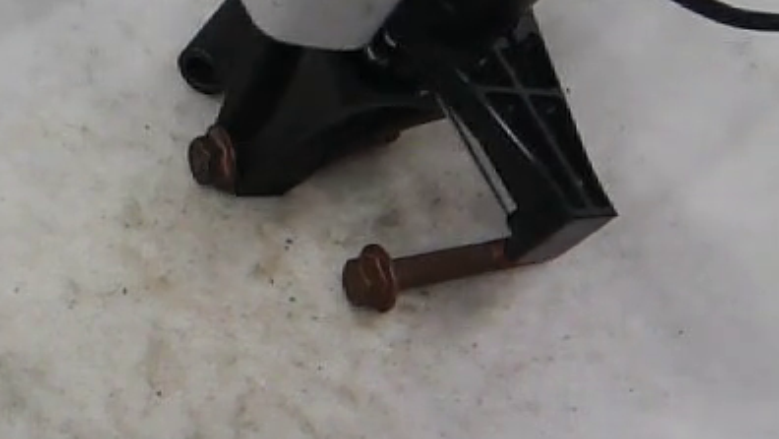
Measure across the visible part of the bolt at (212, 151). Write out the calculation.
Actual span ≈ 1.7 cm
Endpoints: (212, 128), (212, 186)
Apparent span = 186 - 128 = 58 px
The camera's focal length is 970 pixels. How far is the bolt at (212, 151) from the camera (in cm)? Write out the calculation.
Depth = focal length * actual span / apparent span = 970 * 1.7 / 58 = 28.4 cm
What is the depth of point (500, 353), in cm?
29.1
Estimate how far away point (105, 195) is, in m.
0.293
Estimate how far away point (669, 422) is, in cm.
28.9
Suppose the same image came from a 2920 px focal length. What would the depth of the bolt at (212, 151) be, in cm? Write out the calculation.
Depth = focal length * actual span / apparent span = 2920 * 1.7 / 58 = 85.6 cm
